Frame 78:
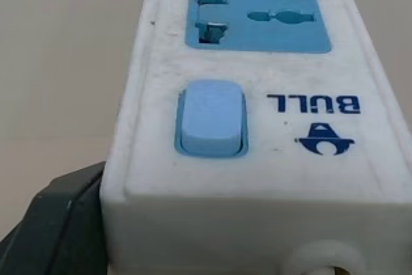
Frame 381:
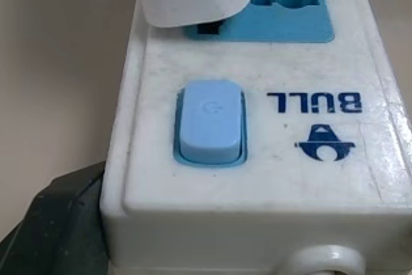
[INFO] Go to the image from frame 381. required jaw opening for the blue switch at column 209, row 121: 1.2 centimeters
